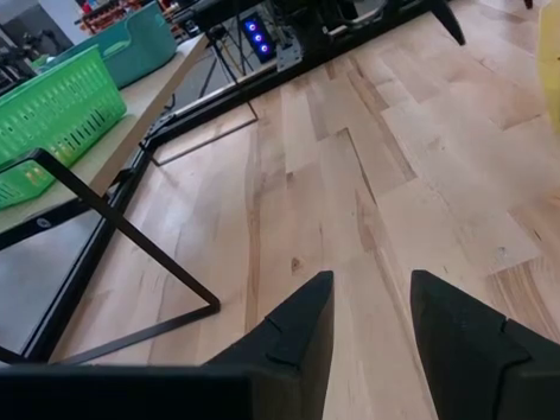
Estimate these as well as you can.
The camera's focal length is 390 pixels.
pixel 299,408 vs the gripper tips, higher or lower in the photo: lower
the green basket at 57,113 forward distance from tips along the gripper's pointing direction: 19.5 cm
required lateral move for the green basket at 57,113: left
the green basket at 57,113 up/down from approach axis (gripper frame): up: 3.2 cm
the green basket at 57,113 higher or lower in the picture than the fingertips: higher
